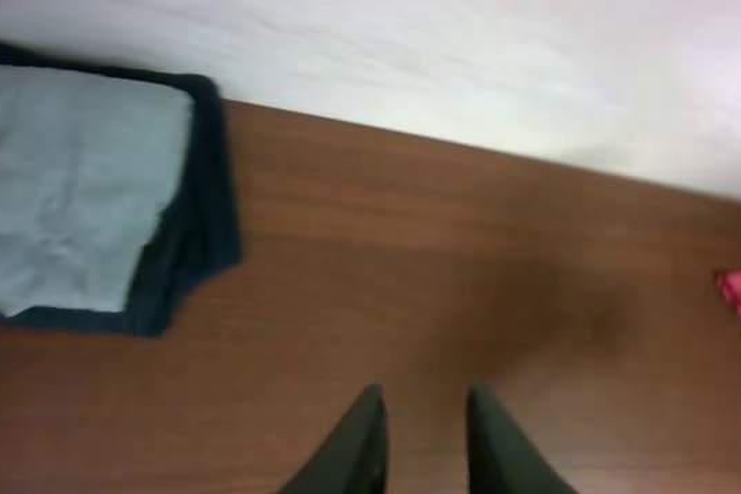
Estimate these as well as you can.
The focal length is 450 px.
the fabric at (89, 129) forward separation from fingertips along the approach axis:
30 cm
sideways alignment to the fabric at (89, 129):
28 cm left
